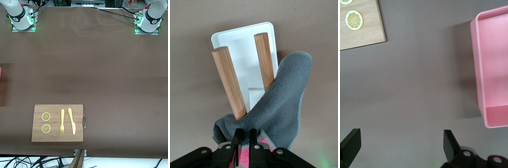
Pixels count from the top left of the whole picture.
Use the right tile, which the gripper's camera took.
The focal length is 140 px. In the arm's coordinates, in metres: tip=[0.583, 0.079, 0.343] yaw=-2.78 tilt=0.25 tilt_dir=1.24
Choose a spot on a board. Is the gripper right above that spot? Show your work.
Board: pixel (368, 31)
Going straight down, the gripper lands at: (424, 68)
Gap right in the image ≈ -0.182 m
Gap up in the image ≈ 0.126 m
Image right, in the arm's axes = (cos(yaw), sin(yaw)) = (cos(-2.78), sin(-2.78)) = (-0.935, -0.354)
Image up, in the arm's axes = (-sin(yaw), cos(yaw)) = (0.354, -0.935)
Move = gap right · image right + gap up · image up = -0.182 · (-0.935, -0.354) + 0.126 · (0.354, -0.935) = (0.215, -0.053) m
Target = tip + move = (0.583, 0.079) + (0.215, -0.053) = (0.798, 0.026) m
Distance to move = √(0.215² + (-0.053)²) = 0.221 m
Lined up (within 0.02 m)? 0.221 ≥ 0.02, so no
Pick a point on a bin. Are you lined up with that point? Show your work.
Bin: pixel (499, 66)
Going straight down, the gripper lands at: (424, 68)
Gap right in the image ≈ 0.244 m
Gap up in the image ≈ 0.014 m
Image right, in the arm's axes = (cos(yaw), sin(yaw)) = (cos(-2.78), sin(-2.78)) = (-0.935, -0.354)
Image up, in the arm's axes = (-sin(yaw), cos(yaw)) = (0.354, -0.935)
Move = gap right · image right + gap up · image up = 0.244 · (-0.935, -0.354) + 0.014 · (0.354, -0.935) = (-0.223, -0.099) m
Target = tip + move = (0.583, 0.079) + (-0.223, -0.099) = (0.360, -0.020) m
Distance to move = √((-0.223)² + (-0.099)²) = 0.244 m
Lined up (within 0.02 m)? 0.244 ≥ 0.02, so no
